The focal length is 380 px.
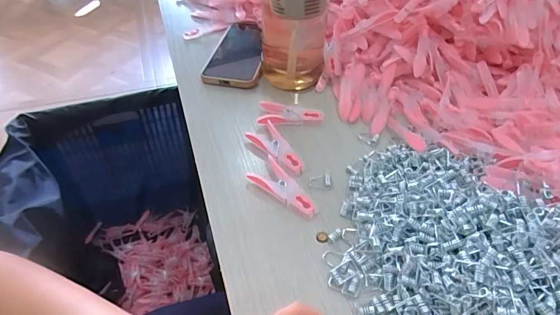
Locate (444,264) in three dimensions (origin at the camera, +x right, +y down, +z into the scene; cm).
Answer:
(13.0, 8.5, 30.0)

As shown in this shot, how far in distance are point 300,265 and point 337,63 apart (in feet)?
0.92

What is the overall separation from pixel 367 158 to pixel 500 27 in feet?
0.72

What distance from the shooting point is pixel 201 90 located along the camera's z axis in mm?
523

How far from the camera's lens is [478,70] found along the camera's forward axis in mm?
461

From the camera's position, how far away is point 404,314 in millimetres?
292

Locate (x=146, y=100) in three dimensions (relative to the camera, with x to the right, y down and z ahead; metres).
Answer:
(-0.374, -0.161, 1.066)

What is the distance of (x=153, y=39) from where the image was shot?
1882mm

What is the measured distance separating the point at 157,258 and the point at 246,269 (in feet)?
2.79

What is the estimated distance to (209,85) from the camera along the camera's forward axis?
518mm

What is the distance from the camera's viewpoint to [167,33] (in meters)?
0.63

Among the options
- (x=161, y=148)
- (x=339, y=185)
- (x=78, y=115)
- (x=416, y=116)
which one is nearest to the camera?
(x=339, y=185)

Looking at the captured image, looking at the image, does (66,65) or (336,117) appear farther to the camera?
(66,65)

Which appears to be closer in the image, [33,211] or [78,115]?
[33,211]

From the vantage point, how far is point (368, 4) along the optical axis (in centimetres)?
50.3

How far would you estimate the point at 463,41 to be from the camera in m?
0.46

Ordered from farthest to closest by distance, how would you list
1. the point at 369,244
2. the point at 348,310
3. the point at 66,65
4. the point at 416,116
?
the point at 66,65
the point at 416,116
the point at 369,244
the point at 348,310

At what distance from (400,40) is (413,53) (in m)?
0.03

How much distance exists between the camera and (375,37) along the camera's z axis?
0.50 metres

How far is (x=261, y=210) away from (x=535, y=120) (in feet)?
0.98

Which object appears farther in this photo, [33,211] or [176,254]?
[176,254]

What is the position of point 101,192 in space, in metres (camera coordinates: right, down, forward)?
(-0.581, 0.116, 1.238)

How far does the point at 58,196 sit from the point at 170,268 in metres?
0.36
